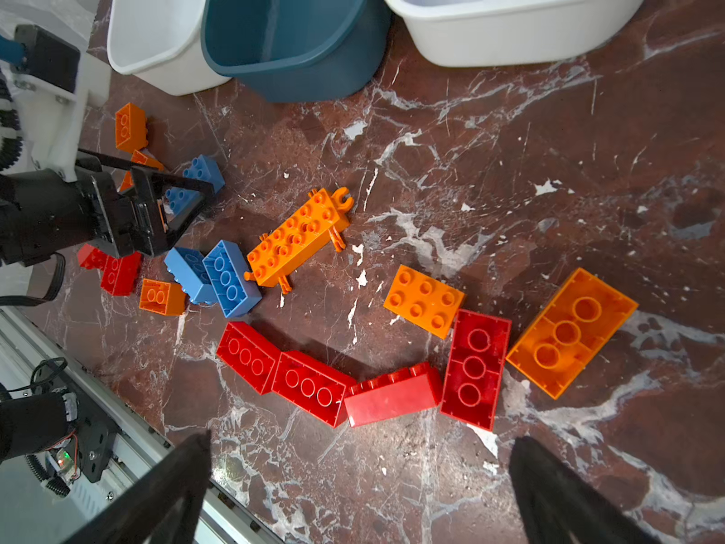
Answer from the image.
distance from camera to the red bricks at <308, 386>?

I'd say 24.2 centimetres.

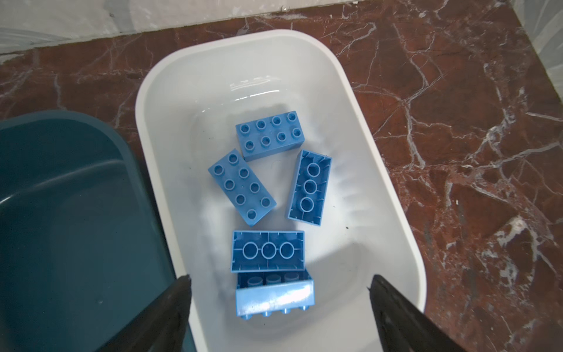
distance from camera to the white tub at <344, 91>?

I'd say 16.6 centimetres.

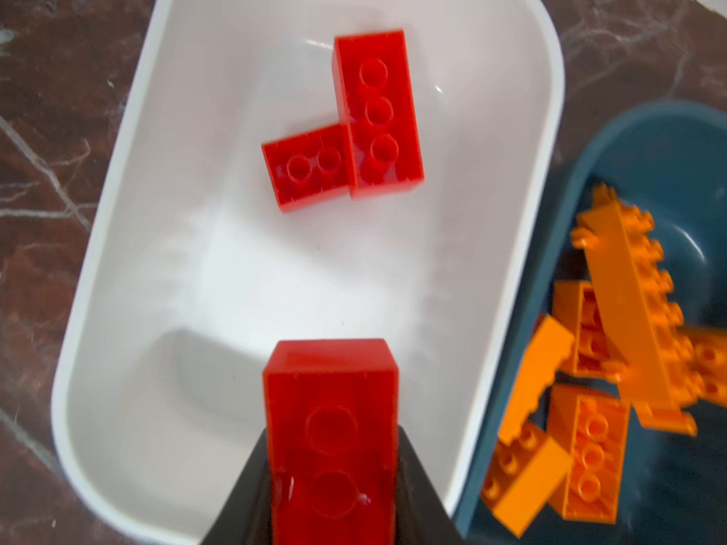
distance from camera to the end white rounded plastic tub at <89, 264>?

I'd say 10.5 centimetres.

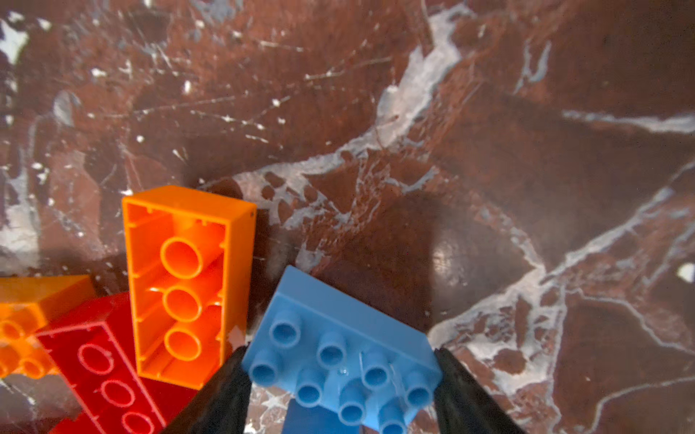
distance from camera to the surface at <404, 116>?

I'd say 7.9 centimetres.

